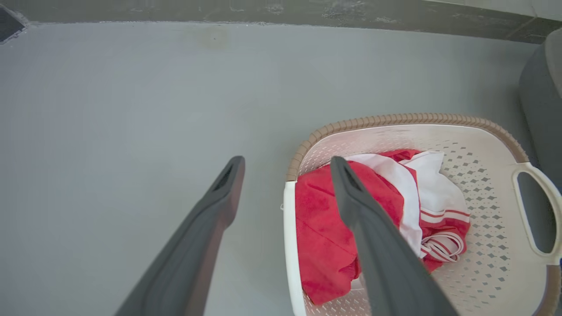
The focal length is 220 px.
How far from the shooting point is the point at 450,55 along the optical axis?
17.31 inches

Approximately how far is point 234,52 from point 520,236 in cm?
48.7

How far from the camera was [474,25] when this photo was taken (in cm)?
45.2

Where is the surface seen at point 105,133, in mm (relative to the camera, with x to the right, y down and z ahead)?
(-279, -27, 331)

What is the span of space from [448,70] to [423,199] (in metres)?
0.305

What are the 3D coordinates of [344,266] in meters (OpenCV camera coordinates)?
(0.070, 0.129, 0.237)

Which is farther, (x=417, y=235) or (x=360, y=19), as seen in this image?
(x=360, y=19)

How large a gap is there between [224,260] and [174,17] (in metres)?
0.405

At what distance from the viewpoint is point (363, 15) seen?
1.338 ft

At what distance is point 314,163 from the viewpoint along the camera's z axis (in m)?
0.277

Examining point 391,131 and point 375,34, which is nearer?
point 391,131

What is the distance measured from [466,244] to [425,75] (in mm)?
309

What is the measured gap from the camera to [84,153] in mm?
320

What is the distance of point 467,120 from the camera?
0.797ft

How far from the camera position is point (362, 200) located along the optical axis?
7.8cm

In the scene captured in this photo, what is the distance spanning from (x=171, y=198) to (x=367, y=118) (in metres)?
0.291

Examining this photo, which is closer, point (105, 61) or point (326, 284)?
point (326, 284)

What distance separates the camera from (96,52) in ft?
1.184

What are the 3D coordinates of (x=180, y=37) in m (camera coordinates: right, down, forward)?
(-0.184, -0.204, 0.383)

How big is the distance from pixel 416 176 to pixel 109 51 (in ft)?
1.730

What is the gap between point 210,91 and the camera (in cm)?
36.6
